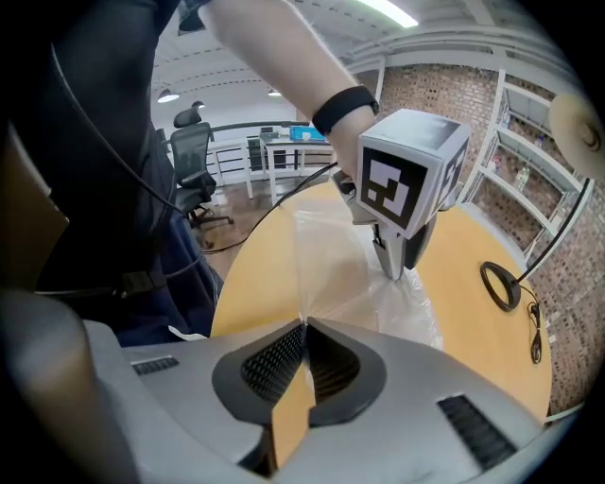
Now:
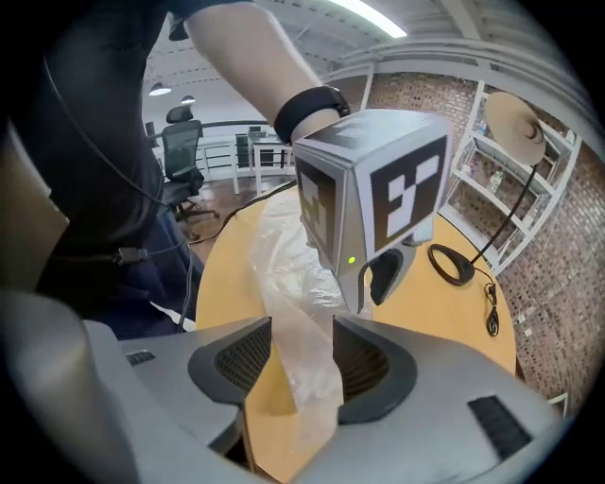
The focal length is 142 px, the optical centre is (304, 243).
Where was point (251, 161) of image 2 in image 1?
[265, 163]
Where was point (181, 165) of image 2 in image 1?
[192, 171]
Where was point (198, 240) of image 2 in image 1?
[212, 249]
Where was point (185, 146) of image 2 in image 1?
[195, 151]
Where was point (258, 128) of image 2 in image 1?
[270, 128]
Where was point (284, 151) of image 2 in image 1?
[297, 152]
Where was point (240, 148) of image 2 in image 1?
[252, 151]
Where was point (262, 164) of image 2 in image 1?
[276, 165]
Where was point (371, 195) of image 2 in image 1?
moved
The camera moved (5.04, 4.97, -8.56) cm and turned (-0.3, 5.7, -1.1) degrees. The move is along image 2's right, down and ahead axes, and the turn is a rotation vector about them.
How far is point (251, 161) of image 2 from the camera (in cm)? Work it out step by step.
Match in image 1: (265, 163)
Lens distortion: too large to triangulate
Depth by eye: about 223.7 cm
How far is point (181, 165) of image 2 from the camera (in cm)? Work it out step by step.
Match in image 1: (192, 171)
Lens distortion: too large to triangulate
Depth by eye: about 98.5 cm
